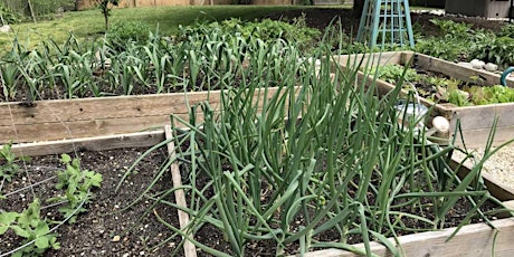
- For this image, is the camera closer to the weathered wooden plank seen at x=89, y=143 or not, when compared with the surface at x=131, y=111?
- Yep
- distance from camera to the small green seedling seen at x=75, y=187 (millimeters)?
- 2640 mm.
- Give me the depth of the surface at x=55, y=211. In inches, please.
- Roughly 104.2 in.
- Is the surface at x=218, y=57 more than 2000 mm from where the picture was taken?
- Yep
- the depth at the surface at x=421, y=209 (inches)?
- That's 101.1 in.
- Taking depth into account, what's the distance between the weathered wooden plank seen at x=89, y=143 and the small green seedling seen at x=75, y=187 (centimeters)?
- They're about 37.0 cm apart.
